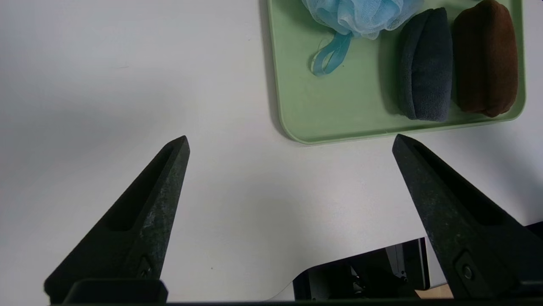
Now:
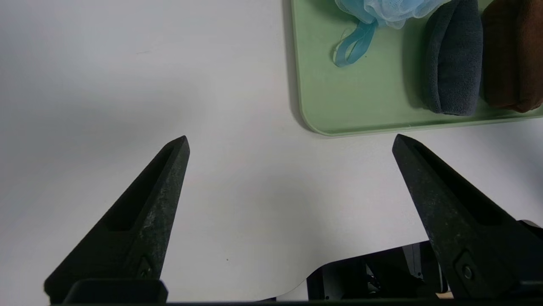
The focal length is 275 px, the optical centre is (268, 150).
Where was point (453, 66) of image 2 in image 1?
[425, 74]
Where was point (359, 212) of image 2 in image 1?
[340, 216]
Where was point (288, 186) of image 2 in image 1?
[269, 193]
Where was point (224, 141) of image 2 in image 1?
[205, 151]
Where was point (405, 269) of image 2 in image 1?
[388, 269]
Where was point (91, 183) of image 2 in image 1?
[74, 196]
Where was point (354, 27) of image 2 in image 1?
[331, 38]
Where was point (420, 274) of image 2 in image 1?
[403, 273]
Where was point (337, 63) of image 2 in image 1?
[314, 72]
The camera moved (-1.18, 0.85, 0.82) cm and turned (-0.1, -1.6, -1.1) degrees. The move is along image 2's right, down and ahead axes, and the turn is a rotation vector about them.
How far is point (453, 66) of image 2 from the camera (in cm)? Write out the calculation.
Same point in image 1: (425, 74)
Lens distortion: small
Without the rotation = (425, 74) rotated by (0.1, 1.6, 1.1) degrees = (437, 75)
Disparity in x = 437 - 453 = -16 px
Pixels from centre = 437 - 268 = 169 px
Depth = (focal length * move right - pixels from centre * move ahead) / disparity = (275 * (-1.18) - 169 * 0.82) / (-16) = (-324.5 - 138.58) / (-16) = -463.08 / (-16) = 28.9 cm
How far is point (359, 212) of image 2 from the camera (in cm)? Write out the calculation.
Same point in image 1: (340, 216)
Lens distortion: small
Without the rotation = (340, 216) rotated by (0.1, 1.6, 1.1) degrees = (347, 217)
Disparity in x = 347 - 359 = -12 px
Pixels from centre = 347 - 268 = 79 px
Depth = (focal length * move right - pixels from centre * move ahead) / disparity = (275 * (-1.18) - 79 * 0.82) / (-12) = (-324.5 - 64.78) / (-12) = -389.28 / (-12) = 32.4 cm
